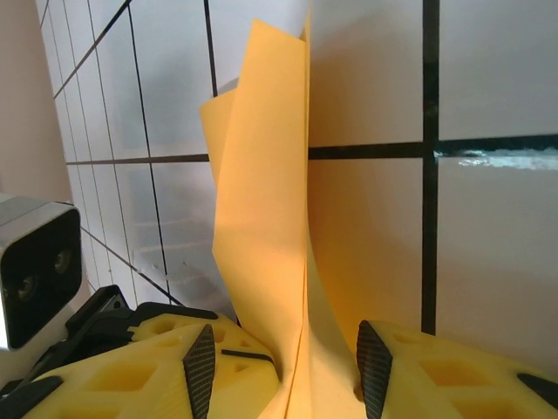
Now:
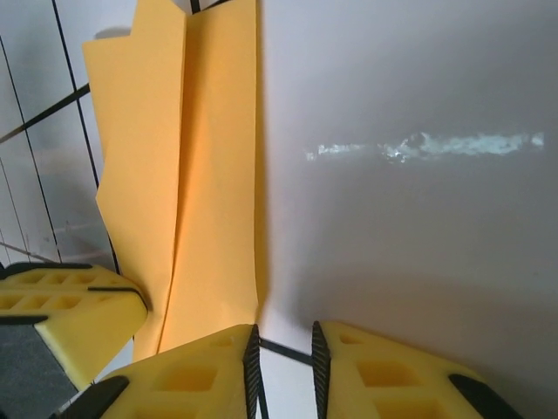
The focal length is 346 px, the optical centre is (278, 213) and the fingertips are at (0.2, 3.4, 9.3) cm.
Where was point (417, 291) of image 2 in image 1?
out of view
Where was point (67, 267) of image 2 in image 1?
[194, 315]
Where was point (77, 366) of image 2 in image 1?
out of view
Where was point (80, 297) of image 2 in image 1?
[216, 364]
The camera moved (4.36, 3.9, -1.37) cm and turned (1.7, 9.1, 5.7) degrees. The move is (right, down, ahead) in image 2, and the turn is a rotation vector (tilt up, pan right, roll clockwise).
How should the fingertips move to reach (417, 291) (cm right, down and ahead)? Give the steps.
Same point in image 1: out of view, so can't triangulate
Estimated depth: about 7.3 cm
Right of the camera = (x - centre x) * depth / focal length = (417 - 278) * 7.3 / 346 = 2.9 cm
Down from the camera = (y - centre y) * depth / focal length = (291 - 213) * 7.3 / 346 = 1.6 cm
Offset = (right, down, depth) - fingertips = (2.9, 1.6, 7.3) - (0.2, 3.4, 9.3) = (2.7, -1.8, -2.0) cm
Would closing now pinch that exact spot? no
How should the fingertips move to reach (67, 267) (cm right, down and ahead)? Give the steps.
Same point in image 1: (194, 315)
Lens distortion: small
With the camera's turn undone = (194, 315) rotated by (-1.7, -9.1, -5.7) degrees = (144, 343)
Shift in x = 144 - 67 = 77 px
Pixels from centre = 144 - 278 = -134 px
Depth = (focal length * move right - pixels from centre * move ahead) / shift = (346 * 4.36 - (-134) * (-1.37)) / 77 = (1508.56 - 183.58) / 77 = 1324.98 / 77 = 17.2 cm
Right of the camera = (x - centre x) * depth / focal length = (67 - 278) * 17.2 / 346 = -10.5 cm
Down from the camera = (y - centre y) * depth / focal length = (267 - 213) * 17.2 / 346 = 2.7 cm
Offset = (right, down, depth) - fingertips = (-10.5, 2.7, 17.2) - (0.2, 3.4, 9.3) = (-10.7, -0.7, 7.9) cm
Would closing now pinch that exact spot? no
